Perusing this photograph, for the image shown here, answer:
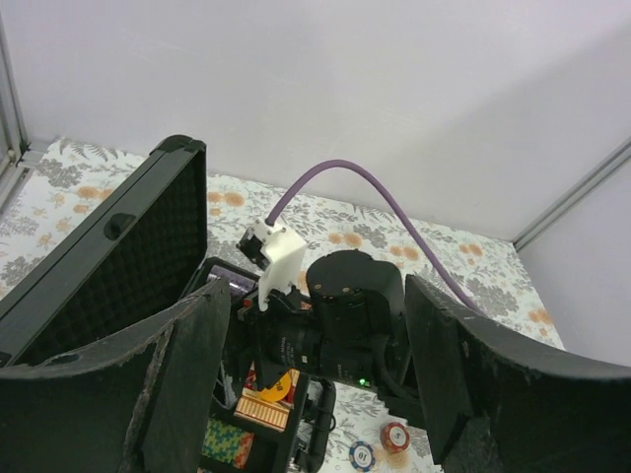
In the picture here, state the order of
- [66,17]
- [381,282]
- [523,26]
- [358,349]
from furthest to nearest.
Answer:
[523,26] > [66,17] > [358,349] > [381,282]

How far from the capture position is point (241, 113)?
709 millimetres

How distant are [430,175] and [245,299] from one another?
641 millimetres

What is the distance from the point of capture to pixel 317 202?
0.87 meters

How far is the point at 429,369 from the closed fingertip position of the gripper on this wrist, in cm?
5.2

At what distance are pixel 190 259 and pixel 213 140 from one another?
286 millimetres

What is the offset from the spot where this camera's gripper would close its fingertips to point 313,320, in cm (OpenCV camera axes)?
(-0.5, 5.4, 19.4)

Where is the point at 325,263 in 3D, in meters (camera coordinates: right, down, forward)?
(0.003, 0.020, 0.304)

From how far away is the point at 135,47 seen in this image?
0.60 m

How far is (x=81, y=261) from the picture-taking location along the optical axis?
0.31 meters

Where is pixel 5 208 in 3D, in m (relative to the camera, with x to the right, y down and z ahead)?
(-0.499, -0.046, 0.603)

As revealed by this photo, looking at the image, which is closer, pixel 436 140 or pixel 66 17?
pixel 66 17

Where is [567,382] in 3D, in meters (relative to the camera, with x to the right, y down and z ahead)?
(0.033, 0.020, 0.052)

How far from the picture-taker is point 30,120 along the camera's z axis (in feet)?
2.23

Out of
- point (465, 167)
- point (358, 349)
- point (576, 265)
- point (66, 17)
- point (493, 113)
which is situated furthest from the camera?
point (576, 265)

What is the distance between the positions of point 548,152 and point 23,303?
951 millimetres

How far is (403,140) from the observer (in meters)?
0.79

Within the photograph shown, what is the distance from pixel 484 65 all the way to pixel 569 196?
18.77 inches

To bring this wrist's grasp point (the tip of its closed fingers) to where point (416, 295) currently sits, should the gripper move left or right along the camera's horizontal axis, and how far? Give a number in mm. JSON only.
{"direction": "right", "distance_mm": 34}

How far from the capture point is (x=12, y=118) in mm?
651

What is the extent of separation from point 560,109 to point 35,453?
928mm

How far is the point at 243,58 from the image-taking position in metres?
0.63

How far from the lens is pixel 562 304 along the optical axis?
948 mm

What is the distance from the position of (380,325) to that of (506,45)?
604mm

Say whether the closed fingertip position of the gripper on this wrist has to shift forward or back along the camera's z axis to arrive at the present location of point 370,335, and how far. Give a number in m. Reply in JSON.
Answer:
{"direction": "forward", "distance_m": 0.148}

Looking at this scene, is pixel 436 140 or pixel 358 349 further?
pixel 436 140

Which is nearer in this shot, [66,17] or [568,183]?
[66,17]
